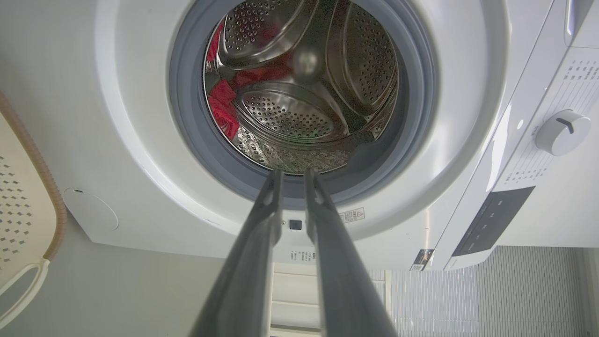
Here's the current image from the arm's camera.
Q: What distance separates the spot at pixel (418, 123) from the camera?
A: approximately 302mm
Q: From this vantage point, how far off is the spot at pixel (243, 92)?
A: approximately 687mm
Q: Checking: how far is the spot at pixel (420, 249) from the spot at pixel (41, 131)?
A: approximately 653mm
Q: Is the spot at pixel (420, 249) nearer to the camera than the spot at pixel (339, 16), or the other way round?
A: the spot at pixel (420, 249)
